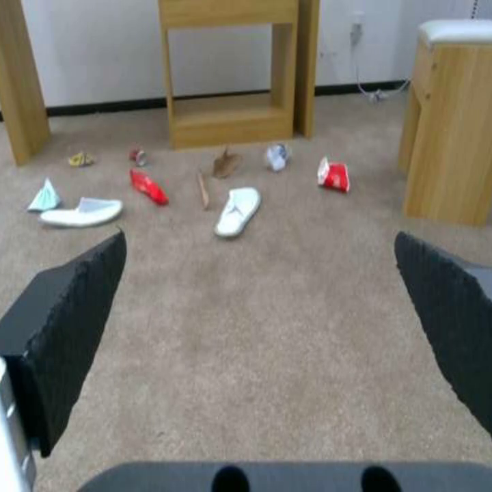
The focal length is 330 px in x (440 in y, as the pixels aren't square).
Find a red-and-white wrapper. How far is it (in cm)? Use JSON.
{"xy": [333, 173], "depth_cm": 119.1}
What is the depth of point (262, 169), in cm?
133.9
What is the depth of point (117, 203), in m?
1.10
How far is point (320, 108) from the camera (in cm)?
195.2
